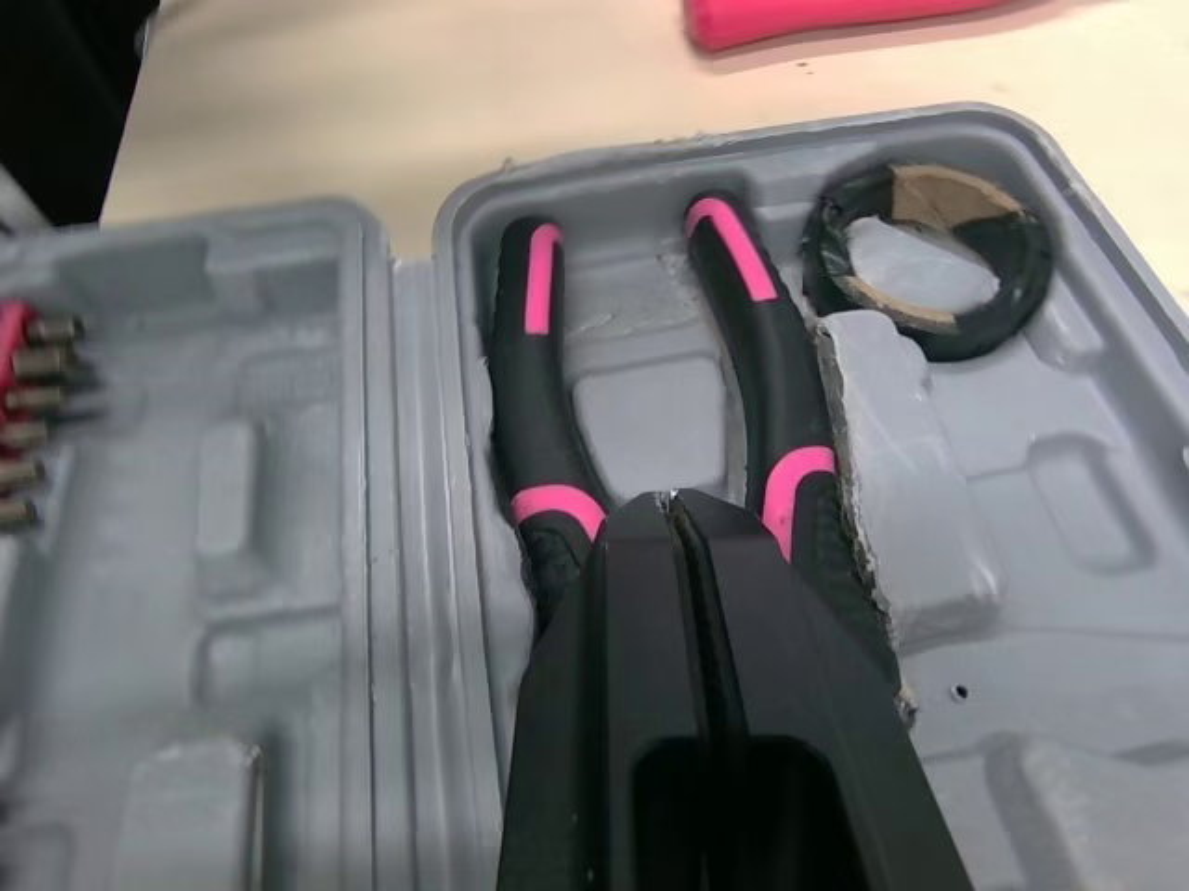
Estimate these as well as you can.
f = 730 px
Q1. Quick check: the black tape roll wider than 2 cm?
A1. Yes

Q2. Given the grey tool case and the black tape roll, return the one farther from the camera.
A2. The black tape roll

